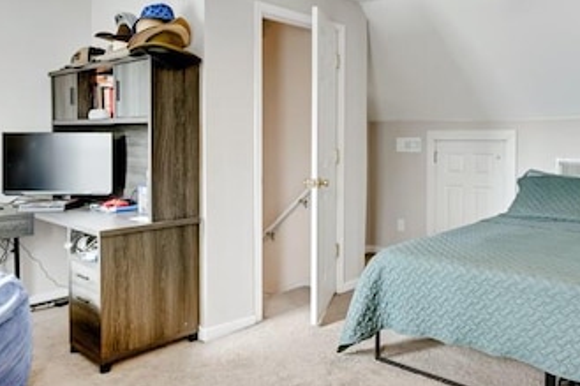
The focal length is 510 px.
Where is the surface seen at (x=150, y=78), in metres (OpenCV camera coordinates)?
(-0.74, -0.64, 2.99)

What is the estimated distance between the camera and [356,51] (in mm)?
4045

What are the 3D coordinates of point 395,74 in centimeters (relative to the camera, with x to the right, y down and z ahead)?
(96, -106, 441)

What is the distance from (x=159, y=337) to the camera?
10.4 ft

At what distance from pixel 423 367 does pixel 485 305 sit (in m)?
0.65

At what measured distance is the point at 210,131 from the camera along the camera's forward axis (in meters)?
3.24

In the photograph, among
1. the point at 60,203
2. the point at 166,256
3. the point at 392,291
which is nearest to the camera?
the point at 392,291

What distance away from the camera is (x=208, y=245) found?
328cm

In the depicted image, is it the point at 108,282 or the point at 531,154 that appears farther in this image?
the point at 531,154

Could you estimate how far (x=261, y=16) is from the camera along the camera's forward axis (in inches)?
133

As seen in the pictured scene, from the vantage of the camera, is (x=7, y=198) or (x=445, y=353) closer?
(x=445, y=353)

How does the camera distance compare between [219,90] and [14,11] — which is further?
[14,11]

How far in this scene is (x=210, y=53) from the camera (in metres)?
3.17

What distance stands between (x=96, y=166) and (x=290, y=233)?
152 cm

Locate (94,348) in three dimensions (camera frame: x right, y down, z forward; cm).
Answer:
(-100, 82, 302)

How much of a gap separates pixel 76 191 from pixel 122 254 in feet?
3.18

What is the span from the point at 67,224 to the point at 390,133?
2972 millimetres

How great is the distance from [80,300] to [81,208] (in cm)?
81

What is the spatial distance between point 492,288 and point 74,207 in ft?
9.27

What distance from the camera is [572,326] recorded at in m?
1.98

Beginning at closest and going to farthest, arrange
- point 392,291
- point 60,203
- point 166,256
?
point 392,291, point 166,256, point 60,203

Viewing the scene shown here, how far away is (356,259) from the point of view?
13.8 feet

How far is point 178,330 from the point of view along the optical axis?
3237 millimetres
